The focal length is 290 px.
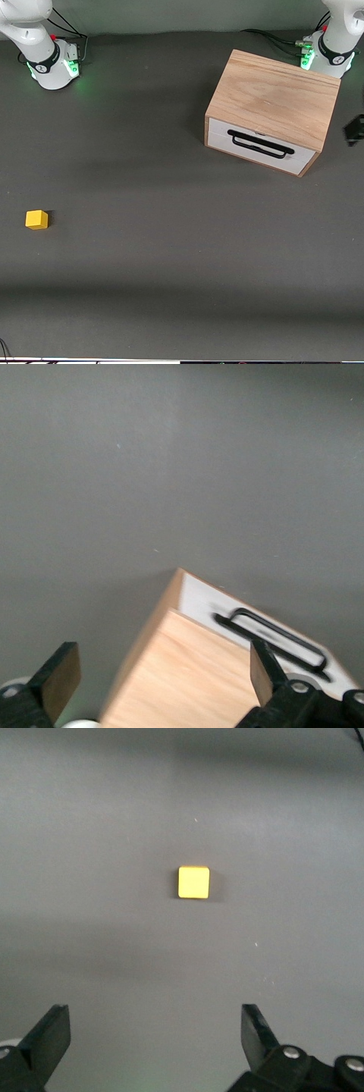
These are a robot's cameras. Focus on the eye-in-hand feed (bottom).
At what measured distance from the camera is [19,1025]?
2.033 ft

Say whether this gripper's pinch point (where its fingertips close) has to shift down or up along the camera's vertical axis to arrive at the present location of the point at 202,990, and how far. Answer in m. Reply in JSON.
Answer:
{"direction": "down", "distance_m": 0.101}

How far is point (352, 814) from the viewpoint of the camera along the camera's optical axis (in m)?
0.516

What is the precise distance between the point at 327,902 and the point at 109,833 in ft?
1.373

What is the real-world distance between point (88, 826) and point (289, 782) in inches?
14.32

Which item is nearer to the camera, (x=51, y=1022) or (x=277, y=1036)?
(x=51, y=1022)

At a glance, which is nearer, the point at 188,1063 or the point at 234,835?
the point at 234,835

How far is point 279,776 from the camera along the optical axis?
0.508 metres

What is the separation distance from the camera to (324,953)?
56.5cm

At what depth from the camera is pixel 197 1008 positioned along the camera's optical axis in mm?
597

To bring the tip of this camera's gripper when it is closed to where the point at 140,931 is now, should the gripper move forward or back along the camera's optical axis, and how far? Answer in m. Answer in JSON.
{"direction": "forward", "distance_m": 0.407}

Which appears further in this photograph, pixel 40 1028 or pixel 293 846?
pixel 293 846

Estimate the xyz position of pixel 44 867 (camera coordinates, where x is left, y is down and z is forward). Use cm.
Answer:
(26.5, -8.1, 55.3)

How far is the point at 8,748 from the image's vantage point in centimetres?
51.4

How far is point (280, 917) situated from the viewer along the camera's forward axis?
0.555 m

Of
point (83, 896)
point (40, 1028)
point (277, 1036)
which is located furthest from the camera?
point (277, 1036)

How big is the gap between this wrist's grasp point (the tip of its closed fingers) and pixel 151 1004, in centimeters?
45.8

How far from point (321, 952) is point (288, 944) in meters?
0.064

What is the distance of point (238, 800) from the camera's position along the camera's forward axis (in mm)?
518

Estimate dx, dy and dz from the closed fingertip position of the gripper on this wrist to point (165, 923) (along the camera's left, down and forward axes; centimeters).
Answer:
(1.4, -3.5, 40.2)

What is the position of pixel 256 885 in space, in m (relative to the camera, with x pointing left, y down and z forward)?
(-0.135, -0.045, 0.545)

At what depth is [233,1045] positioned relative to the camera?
609 millimetres

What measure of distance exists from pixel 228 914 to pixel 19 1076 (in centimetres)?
49.4

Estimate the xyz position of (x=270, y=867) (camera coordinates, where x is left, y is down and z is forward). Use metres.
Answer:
(-0.159, -0.078, 0.538)

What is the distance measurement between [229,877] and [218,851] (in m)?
0.051

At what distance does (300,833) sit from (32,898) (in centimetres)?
51.7

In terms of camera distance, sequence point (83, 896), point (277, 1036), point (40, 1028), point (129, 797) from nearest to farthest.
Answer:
point (40, 1028) < point (129, 797) < point (83, 896) < point (277, 1036)
